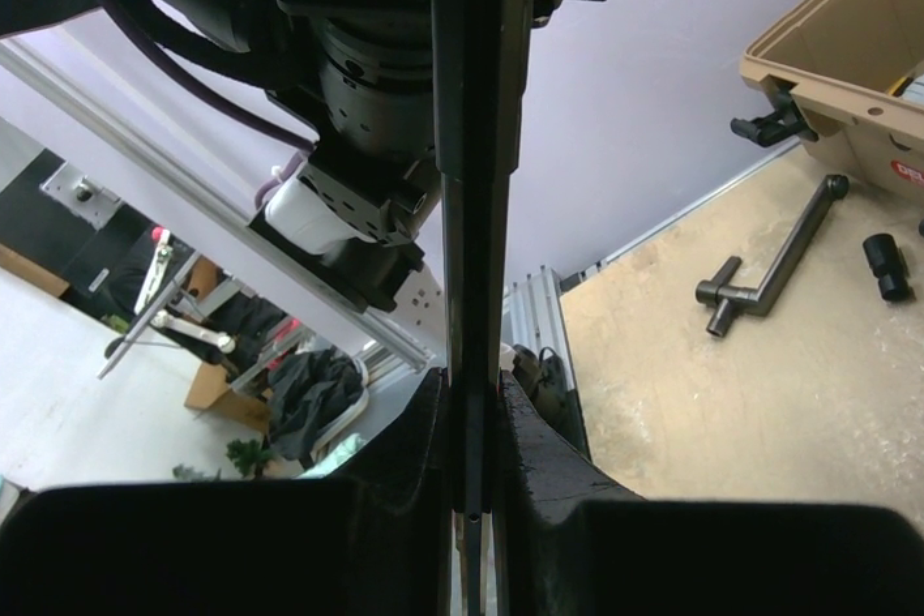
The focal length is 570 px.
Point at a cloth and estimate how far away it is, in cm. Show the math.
Pixel: (315, 380)
Edge pixels: (269, 435), (343, 355)
Apparent size = sqrt((343 - 269)**2 + (435 - 355)**2) = 109 px
Actual size ~ 20.3 cm
Distance from the camera = focal length * actual size / apparent size = 570 * 20.3 / 109 = 106.2 cm
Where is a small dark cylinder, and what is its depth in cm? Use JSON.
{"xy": [880, 249], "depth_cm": 56.0}
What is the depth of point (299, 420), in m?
1.031
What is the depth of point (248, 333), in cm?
182.5
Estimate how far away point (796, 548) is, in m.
0.032
